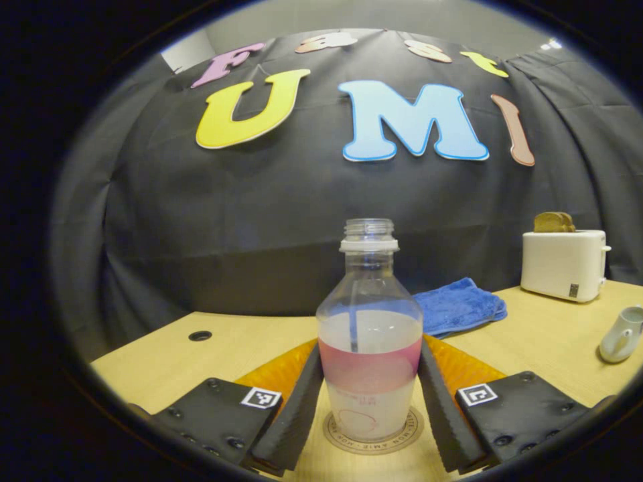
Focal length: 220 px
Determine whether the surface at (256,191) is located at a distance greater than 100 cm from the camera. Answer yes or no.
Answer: No.
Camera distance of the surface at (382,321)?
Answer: Maybe 9.3 cm.
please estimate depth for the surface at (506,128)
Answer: Close to 37.5 cm.
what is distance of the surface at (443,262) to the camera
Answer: It's 42.5 cm away.
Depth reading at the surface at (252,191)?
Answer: It's about 47.3 cm away.
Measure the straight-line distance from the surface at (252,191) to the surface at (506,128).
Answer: Just about 75.6 cm.
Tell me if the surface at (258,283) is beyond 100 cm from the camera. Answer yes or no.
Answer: No.
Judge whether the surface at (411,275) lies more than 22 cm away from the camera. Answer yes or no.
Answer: Yes.
